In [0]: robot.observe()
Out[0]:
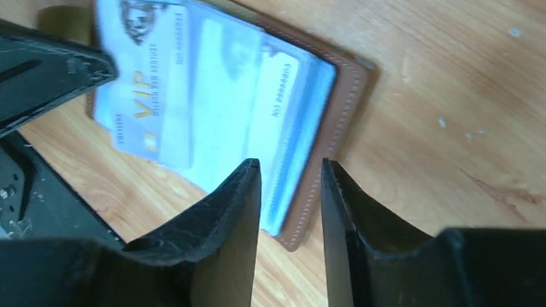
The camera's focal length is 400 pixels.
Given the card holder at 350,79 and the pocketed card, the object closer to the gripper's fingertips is the card holder.
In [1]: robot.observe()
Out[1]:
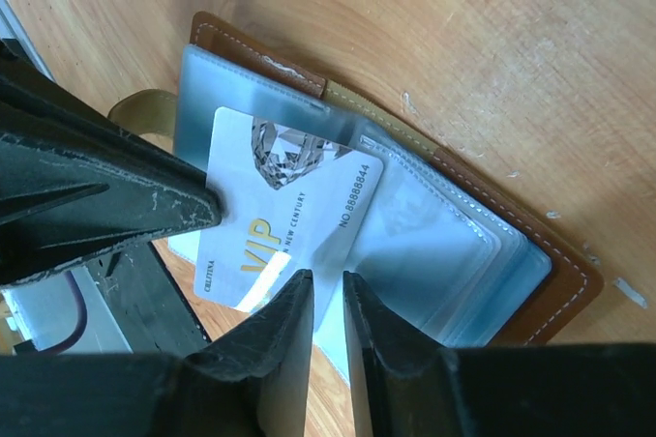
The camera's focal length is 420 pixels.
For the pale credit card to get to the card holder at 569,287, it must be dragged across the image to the right.
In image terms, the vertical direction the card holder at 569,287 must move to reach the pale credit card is up.
